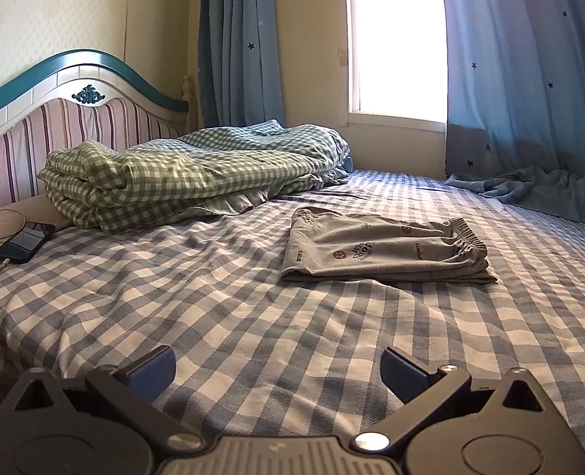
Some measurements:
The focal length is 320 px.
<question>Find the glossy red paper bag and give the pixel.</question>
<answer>The camera can't see the glossy red paper bag from here.</answer>
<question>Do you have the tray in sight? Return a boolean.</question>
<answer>False</answer>
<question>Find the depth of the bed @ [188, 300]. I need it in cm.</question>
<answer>29.0 cm.</answer>
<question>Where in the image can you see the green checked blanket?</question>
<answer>[188, 175]</answer>
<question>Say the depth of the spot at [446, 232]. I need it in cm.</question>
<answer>46.8 cm.</answer>
